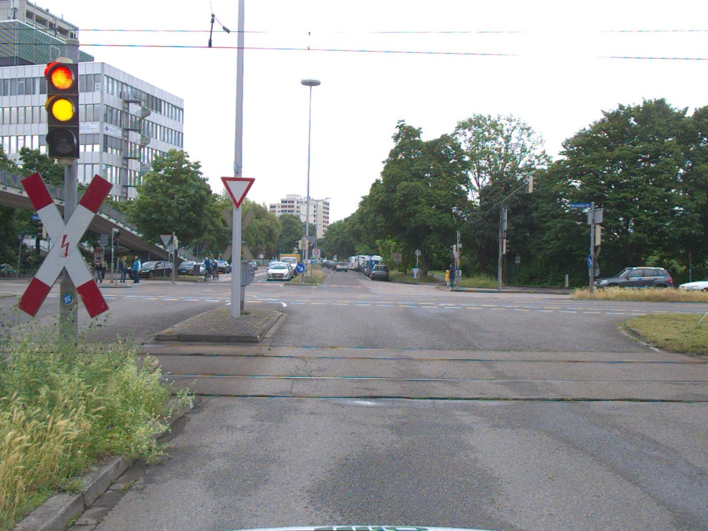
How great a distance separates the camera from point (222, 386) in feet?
28.5

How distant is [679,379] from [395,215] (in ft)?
187

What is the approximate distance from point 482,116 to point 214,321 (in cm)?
5733

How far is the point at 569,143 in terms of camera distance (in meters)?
58.0

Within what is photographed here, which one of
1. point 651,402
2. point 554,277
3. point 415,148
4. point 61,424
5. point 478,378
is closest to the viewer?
point 61,424

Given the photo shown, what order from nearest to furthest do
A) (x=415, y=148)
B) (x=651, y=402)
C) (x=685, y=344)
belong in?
1. (x=651, y=402)
2. (x=685, y=344)
3. (x=415, y=148)

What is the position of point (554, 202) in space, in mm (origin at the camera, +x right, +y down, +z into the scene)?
(15764, -4753, 56598)

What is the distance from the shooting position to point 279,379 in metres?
9.43

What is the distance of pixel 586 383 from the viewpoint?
9639 millimetres

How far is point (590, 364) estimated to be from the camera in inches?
451

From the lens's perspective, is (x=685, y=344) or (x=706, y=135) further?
(x=706, y=135)

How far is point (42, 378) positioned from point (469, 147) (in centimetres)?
6537

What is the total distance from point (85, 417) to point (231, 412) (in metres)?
2.07

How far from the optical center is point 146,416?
19.4 ft

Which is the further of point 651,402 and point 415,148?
point 415,148

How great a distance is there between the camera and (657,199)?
52298mm

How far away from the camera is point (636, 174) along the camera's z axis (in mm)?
52398

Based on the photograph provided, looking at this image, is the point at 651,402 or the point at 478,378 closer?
the point at 651,402

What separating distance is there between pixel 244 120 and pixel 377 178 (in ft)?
176

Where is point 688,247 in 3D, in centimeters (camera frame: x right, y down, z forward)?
(2558, -130, 5539)

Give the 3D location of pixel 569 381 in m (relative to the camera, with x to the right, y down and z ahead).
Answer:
(2.91, 1.49, 9.76)

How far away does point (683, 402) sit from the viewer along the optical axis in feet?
27.7

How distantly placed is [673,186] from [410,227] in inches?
892
